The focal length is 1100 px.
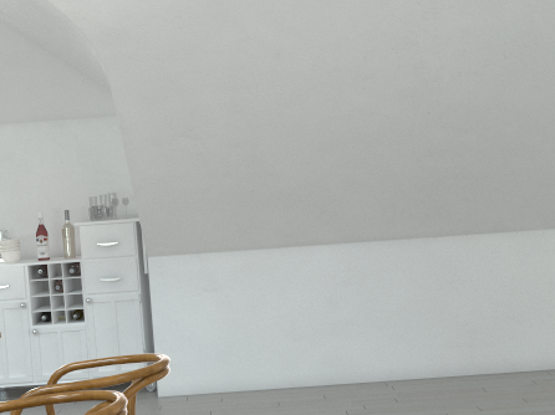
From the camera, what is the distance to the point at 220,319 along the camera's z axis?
706 centimetres

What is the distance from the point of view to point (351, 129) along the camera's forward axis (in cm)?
615

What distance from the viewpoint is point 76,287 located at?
305 inches

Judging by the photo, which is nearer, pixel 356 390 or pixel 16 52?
pixel 356 390

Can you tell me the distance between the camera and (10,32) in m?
7.13

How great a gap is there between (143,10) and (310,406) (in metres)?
2.52

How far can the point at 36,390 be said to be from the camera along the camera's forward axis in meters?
3.48

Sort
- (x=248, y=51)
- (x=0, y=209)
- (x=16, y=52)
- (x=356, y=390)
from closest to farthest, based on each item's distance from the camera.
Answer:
(x=248, y=51), (x=356, y=390), (x=16, y=52), (x=0, y=209)

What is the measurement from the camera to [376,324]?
7083 millimetres

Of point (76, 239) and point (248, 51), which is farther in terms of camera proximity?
point (76, 239)

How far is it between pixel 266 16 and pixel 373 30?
55cm

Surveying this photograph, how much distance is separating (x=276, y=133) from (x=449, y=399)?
6.02ft

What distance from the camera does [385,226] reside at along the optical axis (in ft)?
22.8

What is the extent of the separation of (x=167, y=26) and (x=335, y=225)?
2002 mm

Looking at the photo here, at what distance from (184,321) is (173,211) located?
81cm

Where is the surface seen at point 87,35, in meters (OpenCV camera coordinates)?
(-0.93, -0.84, 5.41)

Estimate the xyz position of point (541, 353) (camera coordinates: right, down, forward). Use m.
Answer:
(1.71, 0.94, 7.11)

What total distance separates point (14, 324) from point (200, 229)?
4.84 feet

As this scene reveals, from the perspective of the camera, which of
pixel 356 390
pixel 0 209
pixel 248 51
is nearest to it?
pixel 248 51

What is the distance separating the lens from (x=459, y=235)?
7.09 meters

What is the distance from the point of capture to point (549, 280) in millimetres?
7109

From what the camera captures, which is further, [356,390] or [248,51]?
[356,390]

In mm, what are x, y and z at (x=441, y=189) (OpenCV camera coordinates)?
(983, -106, 6665)
